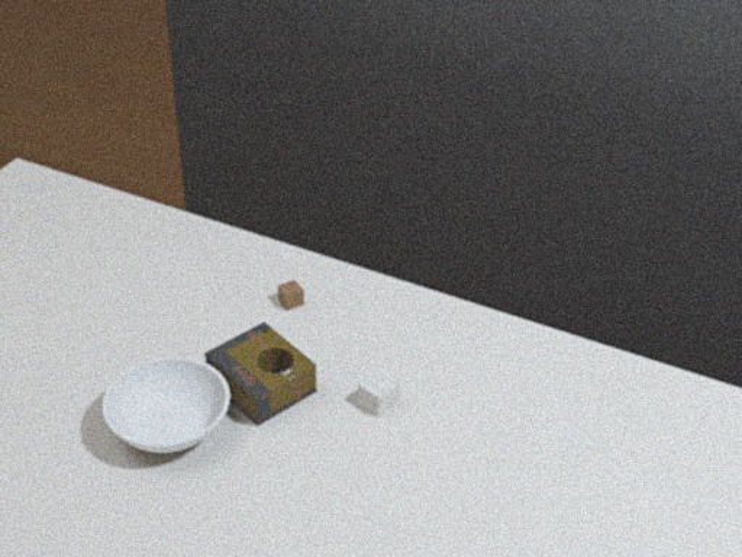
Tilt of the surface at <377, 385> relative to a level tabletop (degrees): 1
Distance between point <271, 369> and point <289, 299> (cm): 9.0
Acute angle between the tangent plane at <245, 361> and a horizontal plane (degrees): 0
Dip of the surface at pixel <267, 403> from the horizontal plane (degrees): 90
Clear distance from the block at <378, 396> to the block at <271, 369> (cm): 3.7
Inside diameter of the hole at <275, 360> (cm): 3.2
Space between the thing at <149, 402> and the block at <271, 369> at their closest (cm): 0.4
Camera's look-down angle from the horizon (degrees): 39
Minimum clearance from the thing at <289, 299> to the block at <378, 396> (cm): 13.0
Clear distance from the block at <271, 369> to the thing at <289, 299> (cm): 5.4
